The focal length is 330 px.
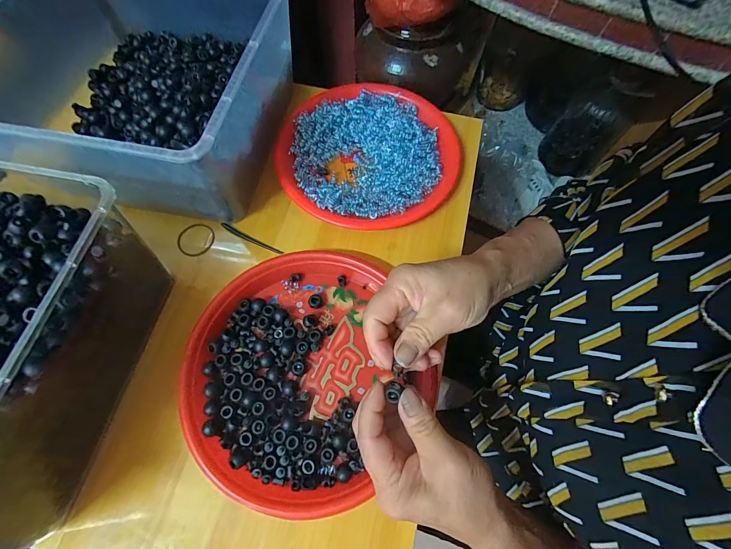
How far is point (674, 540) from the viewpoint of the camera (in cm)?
16.6

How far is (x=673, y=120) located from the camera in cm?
22.4

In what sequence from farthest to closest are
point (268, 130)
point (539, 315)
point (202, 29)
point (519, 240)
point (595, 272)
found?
point (202, 29) → point (268, 130) → point (519, 240) → point (539, 315) → point (595, 272)

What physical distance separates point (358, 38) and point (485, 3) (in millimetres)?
446

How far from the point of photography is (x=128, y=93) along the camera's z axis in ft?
1.373

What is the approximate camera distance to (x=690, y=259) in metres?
0.188

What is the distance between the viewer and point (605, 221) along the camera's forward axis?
235 millimetres

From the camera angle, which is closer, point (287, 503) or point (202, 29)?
point (287, 503)

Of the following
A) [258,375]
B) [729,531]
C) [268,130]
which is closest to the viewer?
[729,531]

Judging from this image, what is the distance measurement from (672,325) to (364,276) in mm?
250

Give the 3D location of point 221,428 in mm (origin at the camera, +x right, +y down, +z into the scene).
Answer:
(-134, 143, 311)

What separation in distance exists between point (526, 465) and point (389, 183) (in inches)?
12.97

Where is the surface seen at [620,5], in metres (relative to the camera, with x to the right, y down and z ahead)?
(0.348, -0.367, 0.455)

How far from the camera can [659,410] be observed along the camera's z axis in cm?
18.7

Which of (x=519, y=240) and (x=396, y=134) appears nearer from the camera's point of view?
(x=519, y=240)

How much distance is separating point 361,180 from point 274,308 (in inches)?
7.54

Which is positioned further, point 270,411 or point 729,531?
point 270,411

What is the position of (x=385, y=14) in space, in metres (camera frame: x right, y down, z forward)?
(0.048, -0.616, 0.793)

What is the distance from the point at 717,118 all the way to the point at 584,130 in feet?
2.736

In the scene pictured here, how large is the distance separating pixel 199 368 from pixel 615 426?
0.340m

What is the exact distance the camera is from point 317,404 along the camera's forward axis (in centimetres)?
32.8

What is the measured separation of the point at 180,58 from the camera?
42.9 centimetres

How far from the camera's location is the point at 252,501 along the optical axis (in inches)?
10.91
